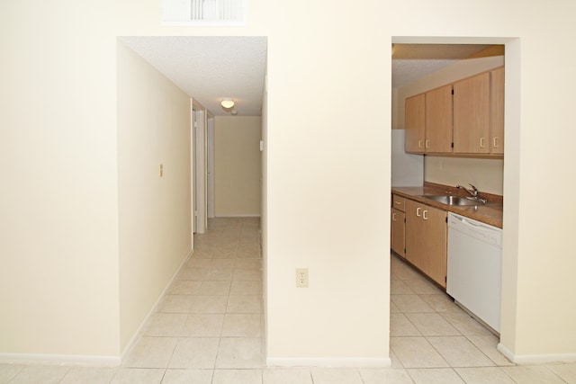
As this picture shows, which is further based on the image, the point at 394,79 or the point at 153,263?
the point at 394,79

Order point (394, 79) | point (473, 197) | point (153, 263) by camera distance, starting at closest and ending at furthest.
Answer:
point (153, 263) → point (473, 197) → point (394, 79)

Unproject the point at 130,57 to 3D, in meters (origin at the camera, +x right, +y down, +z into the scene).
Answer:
(-1.07, -0.91, 2.71)

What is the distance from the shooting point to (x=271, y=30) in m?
2.45

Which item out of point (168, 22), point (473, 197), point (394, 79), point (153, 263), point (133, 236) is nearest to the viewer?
point (168, 22)

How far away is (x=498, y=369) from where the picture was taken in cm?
257

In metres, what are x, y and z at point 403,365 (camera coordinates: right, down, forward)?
(0.76, 1.14, 2.62)

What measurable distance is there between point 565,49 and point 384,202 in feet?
4.91

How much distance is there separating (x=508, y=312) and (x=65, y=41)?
335cm

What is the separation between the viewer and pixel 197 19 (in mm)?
2451

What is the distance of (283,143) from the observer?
2523mm

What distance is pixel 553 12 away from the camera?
99.4 inches

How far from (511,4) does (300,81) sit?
1.42 meters

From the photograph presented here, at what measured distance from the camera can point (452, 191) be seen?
185 inches

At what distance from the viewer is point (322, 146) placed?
254cm

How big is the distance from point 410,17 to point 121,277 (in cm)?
247

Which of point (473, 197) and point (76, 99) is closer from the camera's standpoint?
point (76, 99)

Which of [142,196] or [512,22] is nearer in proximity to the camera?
[512,22]

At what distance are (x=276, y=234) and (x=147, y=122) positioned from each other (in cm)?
147

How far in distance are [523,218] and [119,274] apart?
8.63 feet

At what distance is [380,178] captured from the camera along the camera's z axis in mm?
2547

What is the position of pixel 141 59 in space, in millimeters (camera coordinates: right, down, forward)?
(-1081, -978, 2959)

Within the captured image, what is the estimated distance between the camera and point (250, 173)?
28.4ft
